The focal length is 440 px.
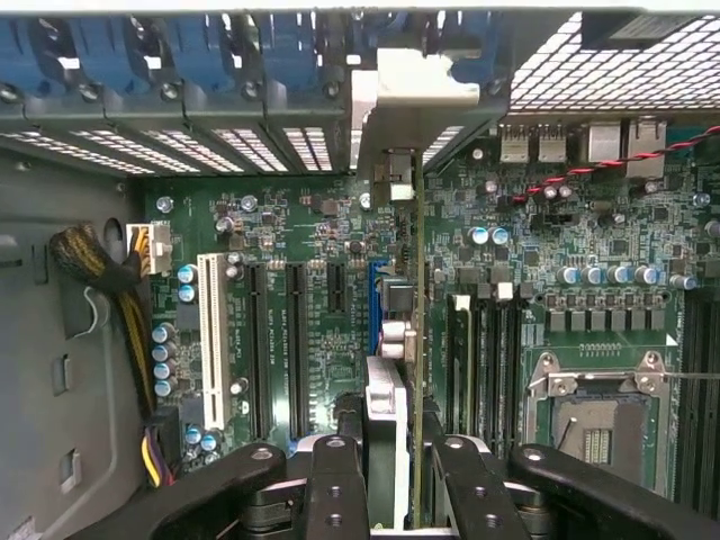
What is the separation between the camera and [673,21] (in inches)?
3.08

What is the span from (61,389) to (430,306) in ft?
0.53

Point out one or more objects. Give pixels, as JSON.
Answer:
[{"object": "thin dark gpu", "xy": [419, 336]}]

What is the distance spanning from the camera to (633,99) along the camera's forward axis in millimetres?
168

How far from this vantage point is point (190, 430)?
21.8 centimetres

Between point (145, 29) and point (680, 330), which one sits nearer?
point (145, 29)

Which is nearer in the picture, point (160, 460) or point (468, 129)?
point (468, 129)

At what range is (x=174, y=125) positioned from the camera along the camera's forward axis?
0.389ft

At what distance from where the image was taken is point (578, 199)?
22.0 cm

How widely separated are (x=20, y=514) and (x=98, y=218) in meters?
0.11

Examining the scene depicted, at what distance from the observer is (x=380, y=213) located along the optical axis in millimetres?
219

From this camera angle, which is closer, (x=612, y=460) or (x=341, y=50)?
(x=341, y=50)

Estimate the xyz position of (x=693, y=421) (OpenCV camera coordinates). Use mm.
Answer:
(174, 76, 228)

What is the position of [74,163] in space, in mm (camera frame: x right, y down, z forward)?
(-106, -42, 163)

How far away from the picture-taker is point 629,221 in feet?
0.73

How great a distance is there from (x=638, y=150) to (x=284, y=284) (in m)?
0.17

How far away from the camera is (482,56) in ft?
0.32

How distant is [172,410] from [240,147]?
141mm
